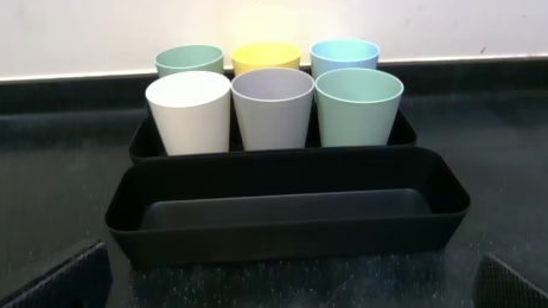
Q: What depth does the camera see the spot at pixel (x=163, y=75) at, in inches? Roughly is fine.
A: Roughly 15 inches.
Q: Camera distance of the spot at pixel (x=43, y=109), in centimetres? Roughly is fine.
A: Roughly 48 centimetres.
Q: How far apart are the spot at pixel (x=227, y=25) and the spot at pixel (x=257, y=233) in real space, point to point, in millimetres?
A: Estimated: 283 millimetres.
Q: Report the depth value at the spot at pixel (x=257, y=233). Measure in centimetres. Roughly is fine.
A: Estimated at 26 centimetres.
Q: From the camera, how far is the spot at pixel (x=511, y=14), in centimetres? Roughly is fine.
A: I'd estimate 46 centimetres.
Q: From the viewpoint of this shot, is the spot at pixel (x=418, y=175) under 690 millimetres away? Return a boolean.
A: true
